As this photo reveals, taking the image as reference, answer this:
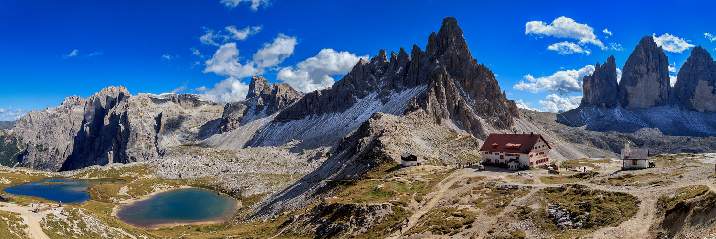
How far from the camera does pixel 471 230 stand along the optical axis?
38.1m

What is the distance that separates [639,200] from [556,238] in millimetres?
10251

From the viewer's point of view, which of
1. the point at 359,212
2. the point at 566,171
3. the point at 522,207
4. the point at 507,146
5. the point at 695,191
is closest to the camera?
the point at 695,191

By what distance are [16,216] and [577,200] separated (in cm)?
7644

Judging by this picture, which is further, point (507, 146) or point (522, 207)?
point (507, 146)

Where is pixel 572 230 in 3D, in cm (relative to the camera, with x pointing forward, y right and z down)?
(3272, 2048, 1061)

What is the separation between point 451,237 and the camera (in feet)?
122

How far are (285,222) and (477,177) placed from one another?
38211mm

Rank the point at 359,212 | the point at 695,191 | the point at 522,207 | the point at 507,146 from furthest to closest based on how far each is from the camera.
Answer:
the point at 507,146
the point at 359,212
the point at 522,207
the point at 695,191

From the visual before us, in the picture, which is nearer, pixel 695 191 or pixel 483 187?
pixel 695 191

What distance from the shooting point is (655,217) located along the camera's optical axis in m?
29.8

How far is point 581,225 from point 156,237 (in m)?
74.3

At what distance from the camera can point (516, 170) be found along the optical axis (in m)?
69.6

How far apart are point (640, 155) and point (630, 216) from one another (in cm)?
3447

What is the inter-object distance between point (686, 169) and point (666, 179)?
256 inches

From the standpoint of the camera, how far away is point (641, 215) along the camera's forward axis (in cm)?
3086

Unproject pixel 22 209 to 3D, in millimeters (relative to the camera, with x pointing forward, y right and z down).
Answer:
(58000, -56853, 15174)

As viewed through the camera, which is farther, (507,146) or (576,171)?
(507,146)

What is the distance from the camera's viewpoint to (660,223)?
28062 mm

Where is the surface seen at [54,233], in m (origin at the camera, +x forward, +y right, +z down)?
(50.66, -44.99, 16.86)

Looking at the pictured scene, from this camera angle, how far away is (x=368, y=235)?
4566 cm

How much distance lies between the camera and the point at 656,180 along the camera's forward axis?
130 ft

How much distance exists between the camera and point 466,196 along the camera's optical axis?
167 feet
